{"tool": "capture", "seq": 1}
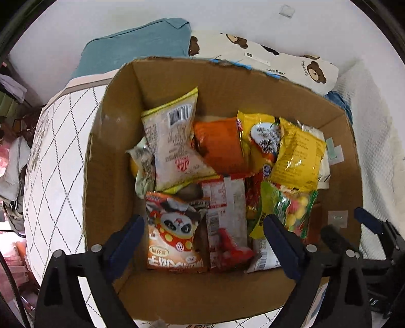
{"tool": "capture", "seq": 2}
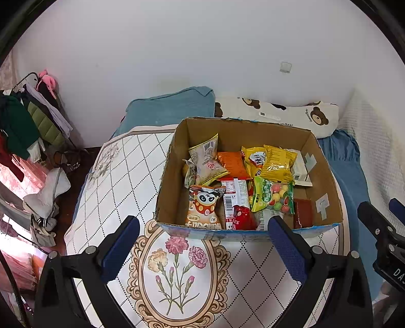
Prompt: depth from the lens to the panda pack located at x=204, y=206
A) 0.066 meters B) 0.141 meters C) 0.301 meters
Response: C) 0.301 meters

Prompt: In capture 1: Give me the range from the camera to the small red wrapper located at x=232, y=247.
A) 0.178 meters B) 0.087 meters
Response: A) 0.178 meters

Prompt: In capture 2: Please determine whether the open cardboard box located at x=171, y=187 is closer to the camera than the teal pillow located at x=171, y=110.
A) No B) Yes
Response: B) Yes

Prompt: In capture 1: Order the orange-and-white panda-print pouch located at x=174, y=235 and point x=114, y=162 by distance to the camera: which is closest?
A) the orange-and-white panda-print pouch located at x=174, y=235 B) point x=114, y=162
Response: B) point x=114, y=162

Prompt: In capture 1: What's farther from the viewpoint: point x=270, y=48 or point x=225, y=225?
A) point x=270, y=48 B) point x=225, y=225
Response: A) point x=270, y=48

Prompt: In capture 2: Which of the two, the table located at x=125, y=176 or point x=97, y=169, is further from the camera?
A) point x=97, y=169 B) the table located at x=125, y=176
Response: A) point x=97, y=169

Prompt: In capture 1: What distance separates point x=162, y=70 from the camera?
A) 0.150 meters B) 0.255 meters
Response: A) 0.150 meters

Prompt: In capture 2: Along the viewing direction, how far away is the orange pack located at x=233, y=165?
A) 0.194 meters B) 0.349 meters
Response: B) 0.349 meters

